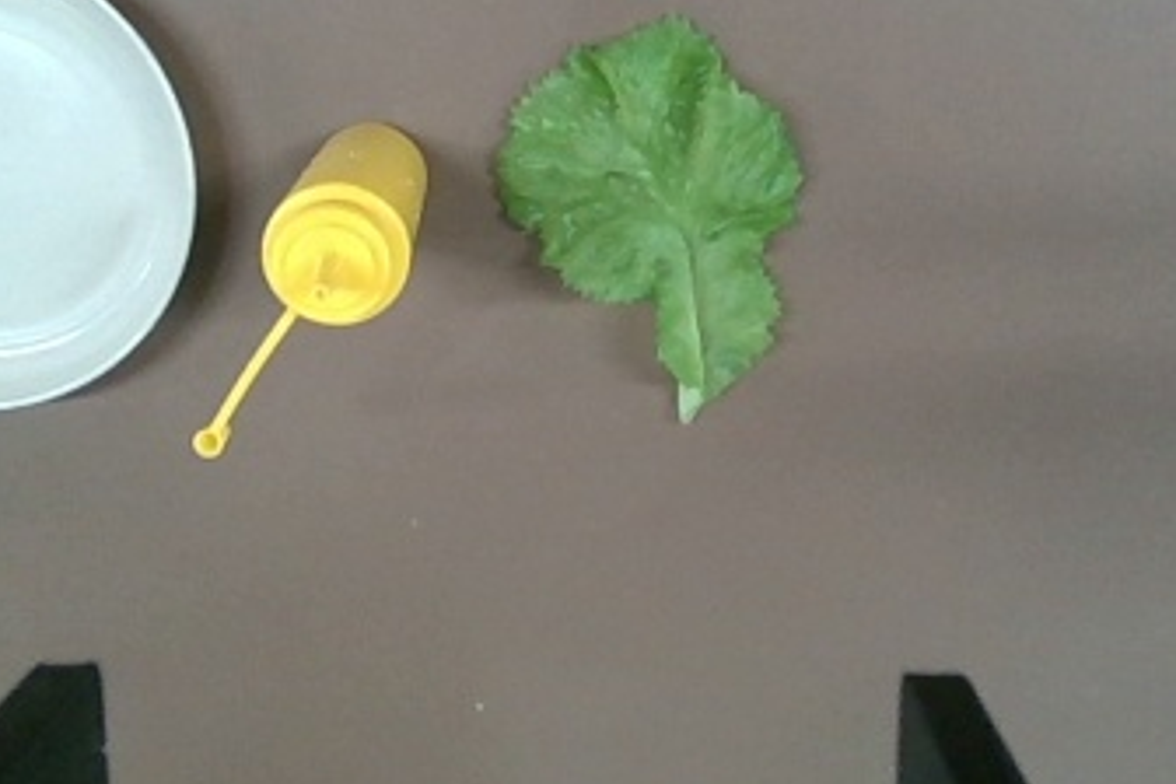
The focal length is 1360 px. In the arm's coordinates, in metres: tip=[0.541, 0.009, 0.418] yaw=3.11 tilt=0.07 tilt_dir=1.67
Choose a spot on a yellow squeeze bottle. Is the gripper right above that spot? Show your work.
Yellow squeeze bottle: at (341, 232)
Where the gripper would land: (558, 183)
Error right in the picture ≈ -0.067 m
Error up in the picture ≈ 0.005 m, after correcting for the viewing angle (in raw pixels, the point is below the landing spot)
Picture right, in the arm's axes = (cos(yaw), sin(yaw)) = (cos(3.11), sin(3.11)) = (-1.000, 0.032)
Picture up, in the arm's axes = (-sin(yaw), cos(yaw)) = (-0.032, -1.000)
Move = error right × picture right + error up × picture up = -0.067 × (-1.000, 0.032) + 0.005 × (-0.032, -1.000) = (0.067, -0.007) m
Target = tip + move = (0.541, 0.009) + (0.067, -0.007) = (0.608, 0.002) m
Length of the move = √(0.067² + (-0.007)²) = 0.067 m
Lined up (within 0.02 m)? 0.067 ≥ 0.02, so no
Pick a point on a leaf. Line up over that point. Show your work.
Leaf: at (652, 180)
Where the gripper would land: (558, 183)
Error right in the picture ≈ 0.038 m
Error up in the picture ≈ 0.001 m
Picture right, in the arm's axes = (cos(yaw), sin(yaw)) = (cos(3.11), sin(3.11)) = (-1.000, 0.032)
Picture up, in the arm's axes = (-sin(yaw), cos(yaw)) = (-0.032, -1.000)
Move = error right × picture right + error up × picture up = 0.038 × (-1.000, 0.032) + 0.001 × (-0.032, -1.000) = (-0.038, 0.000) m
Target = tip + move = (0.541, 0.009) + (-0.038, 0.000) = (0.503, 0.009) m
Length of the move = √((-0.038)² + 0.000²) = 0.038 m
Lined up before moving (within 0.02 m)? 0.038 ≥ 0.02, so no
